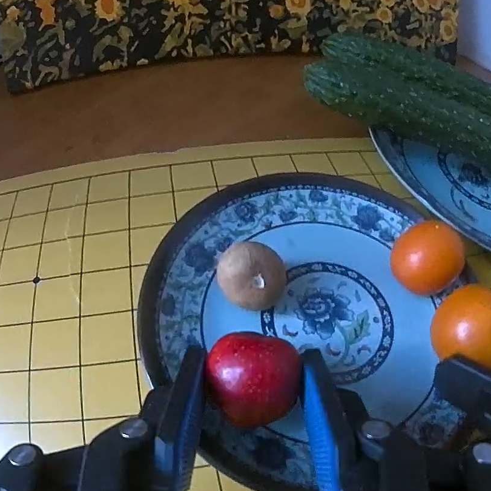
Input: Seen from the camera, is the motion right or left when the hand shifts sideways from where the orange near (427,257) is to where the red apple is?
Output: Left.
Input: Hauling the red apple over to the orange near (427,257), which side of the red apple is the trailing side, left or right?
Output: Left.
